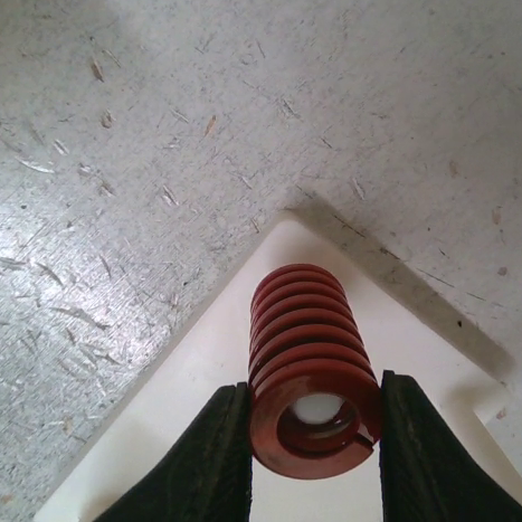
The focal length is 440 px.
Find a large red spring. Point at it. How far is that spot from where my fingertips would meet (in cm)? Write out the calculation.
Where the fingertips would meet: at (307, 401), depth ~ 9.6 cm
Large red spring: at (314, 427), depth ~ 9.5 cm
Forward = object depth - fingertip depth = 9.5 - 9.6 = -0.1 cm
Right of the fingertips ~ 0.2 cm
Down from the fingertips ~ 0.6 cm
Straight-line distance = sqrt(forward**2 + right**2 + down**2) = sqrt((-0.1)**2 + 0.2**2 + 0.6**2) = 0.6 cm
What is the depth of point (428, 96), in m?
0.147
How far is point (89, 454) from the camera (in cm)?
17.0
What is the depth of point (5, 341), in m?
0.159
